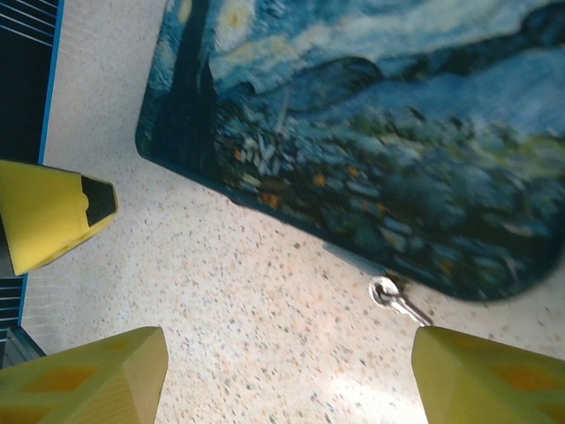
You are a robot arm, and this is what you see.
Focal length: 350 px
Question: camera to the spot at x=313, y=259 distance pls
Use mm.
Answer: Somewhere near 182 mm.

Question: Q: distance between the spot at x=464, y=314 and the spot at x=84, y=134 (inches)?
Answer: It comes to 19 in.

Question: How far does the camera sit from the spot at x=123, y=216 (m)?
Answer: Somewhere near 0.34 m.

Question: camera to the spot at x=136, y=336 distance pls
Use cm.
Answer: Approximately 8 cm.

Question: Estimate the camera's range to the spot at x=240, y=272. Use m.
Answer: 0.22 m.

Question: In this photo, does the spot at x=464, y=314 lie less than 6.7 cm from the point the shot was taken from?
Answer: no

